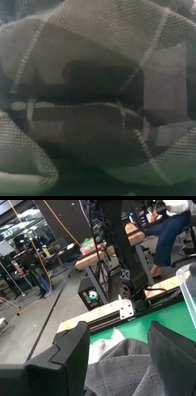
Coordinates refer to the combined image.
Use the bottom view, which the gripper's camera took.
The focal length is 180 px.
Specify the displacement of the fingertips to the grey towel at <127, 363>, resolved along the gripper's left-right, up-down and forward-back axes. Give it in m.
0.036 m right / 0.160 m down / 0.163 m forward
